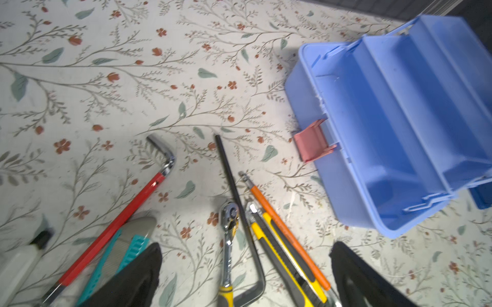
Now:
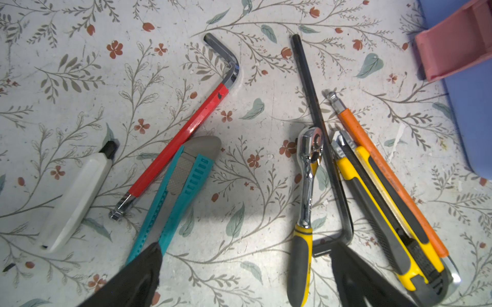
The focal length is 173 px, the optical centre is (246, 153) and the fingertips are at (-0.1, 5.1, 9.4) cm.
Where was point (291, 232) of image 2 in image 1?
[217, 292]
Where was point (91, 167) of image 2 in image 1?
[18, 262]
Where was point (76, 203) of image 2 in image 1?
out of view
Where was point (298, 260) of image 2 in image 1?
out of view
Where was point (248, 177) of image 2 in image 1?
[180, 248]
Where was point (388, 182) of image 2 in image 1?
[285, 238]
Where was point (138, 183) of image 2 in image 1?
[71, 270]
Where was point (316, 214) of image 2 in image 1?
[237, 271]
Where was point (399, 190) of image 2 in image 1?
[294, 242]
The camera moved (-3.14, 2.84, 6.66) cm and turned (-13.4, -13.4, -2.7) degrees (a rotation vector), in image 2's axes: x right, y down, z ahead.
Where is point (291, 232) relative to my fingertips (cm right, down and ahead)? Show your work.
In image 1: (217, 292)
Lens distortion: small
With the camera's turn undone = (217, 292) rotated by (13.4, 13.4, 2.7) degrees = (254, 233)
Parallax in x = 254 − 291 = -37 px
Pixels from centre = 254 − 246 = 8 px
Depth = (focal length × move right − pixels from centre × move ahead) ÷ parallax = (173 × (-3.14) − 8 × 6.66) ÷ (-37) = (-543.22 − 53.28) ÷ (-37) = -596.5 ÷ (-37) = 16.1 cm
Right of the camera ≈ 4.2 cm
Down from the camera ≈ 6.8 cm
From the fingertips = (right, down, depth) − fingertips = (4.2, 6.8, 16.1) − (-0.1, 5.1, 9.4) = (4.3, 1.7, 6.7) cm
Would the fingertips close on that exact spot? no
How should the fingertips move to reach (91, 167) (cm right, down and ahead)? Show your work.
In image 1: (18, 262)
Lens distortion: small
With the camera's turn undone = (18, 262) rotated by (13.4, 13.4, 2.7) degrees = (114, 189)
Parallax in x = 114 − 91 = 23 px
Pixels from centre = 114 − 246 = -132 px
Depth = (focal length × move right − pixels from centre × move ahead) ÷ parallax = (173 × (-3.14) − (-132) × 6.66) ÷ 23 = (-543.22 − (-879.12)) ÷ 23 = 335.9 ÷ 23 = 14.6 cm
Right of the camera = (x − centre x) × depth ÷ focal length = (91 − 246) × 14.6 ÷ 173 = -13.1 cm
Down from the camera = (y − centre y) × depth ÷ focal length = (167 − 153) × 14.6 ÷ 173 = 1.2 cm
From the fingertips = (right, down, depth) − fingertips = (-13.1, 1.2, 14.6) − (-0.1, 5.1, 9.4) = (-13.0, -3.9, 5.2) cm
Would the fingertips close on that exact spot? no
